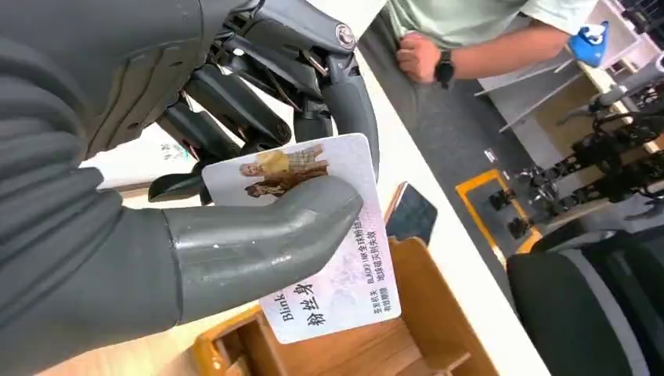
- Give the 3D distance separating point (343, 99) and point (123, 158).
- 23.6 centimeters
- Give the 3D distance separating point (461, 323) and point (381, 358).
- 7.3 centimeters
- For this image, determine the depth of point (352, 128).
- 14.0 centimeters
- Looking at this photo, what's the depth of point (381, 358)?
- 28.4 centimeters
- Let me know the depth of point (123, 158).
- 28.7 centimeters
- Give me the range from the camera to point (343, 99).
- 13.8 centimeters
